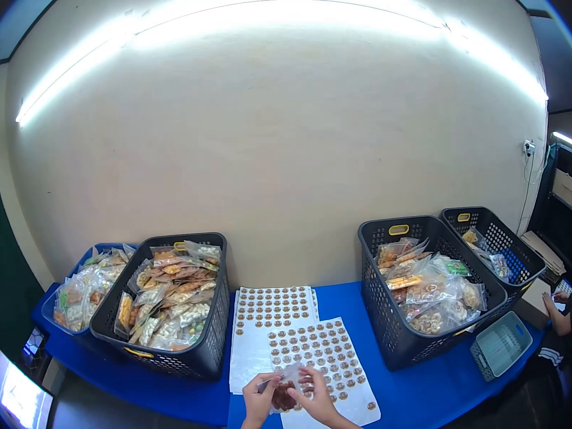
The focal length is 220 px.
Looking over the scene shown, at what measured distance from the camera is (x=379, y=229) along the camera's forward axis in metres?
0.87

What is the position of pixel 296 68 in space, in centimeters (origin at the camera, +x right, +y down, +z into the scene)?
(3.7, -49.0, 62.0)

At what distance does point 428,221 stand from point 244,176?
2.703 feet

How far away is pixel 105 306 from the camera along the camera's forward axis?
1.765 ft

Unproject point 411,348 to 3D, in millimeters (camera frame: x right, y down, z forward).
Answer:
(371, 389, 475)

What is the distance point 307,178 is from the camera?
0.79 m

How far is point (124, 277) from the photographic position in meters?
0.67

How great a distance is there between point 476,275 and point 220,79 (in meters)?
1.19

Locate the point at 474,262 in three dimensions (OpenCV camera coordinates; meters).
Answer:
(0.724, 0.180, 0.593)

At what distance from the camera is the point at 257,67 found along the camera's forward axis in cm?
62.3

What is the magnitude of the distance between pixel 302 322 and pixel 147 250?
0.74 metres

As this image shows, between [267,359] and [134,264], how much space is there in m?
0.67

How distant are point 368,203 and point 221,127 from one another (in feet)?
2.03

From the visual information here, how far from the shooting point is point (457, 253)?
698 millimetres

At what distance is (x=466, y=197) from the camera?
81.8 cm

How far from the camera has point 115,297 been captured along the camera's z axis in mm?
602

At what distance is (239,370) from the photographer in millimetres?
622

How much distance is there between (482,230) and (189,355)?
145.8 cm
